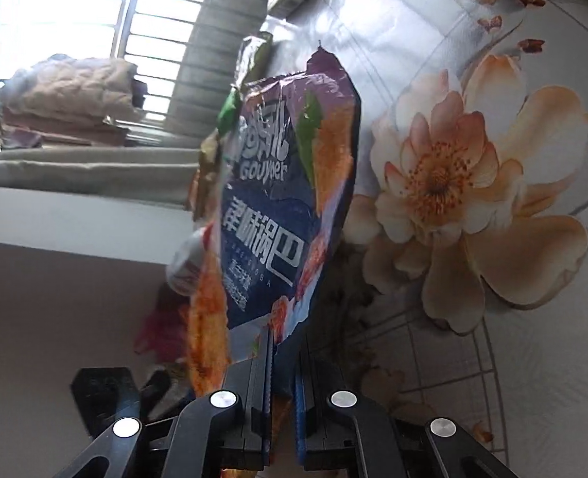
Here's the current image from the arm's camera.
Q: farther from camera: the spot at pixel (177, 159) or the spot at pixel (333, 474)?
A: The spot at pixel (177, 159)
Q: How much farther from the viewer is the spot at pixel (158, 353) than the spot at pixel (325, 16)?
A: Approx. 38.8 inches
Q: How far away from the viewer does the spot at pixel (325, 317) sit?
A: Approx. 9.7 inches
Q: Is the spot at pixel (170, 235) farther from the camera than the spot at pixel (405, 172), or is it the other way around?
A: The spot at pixel (170, 235)
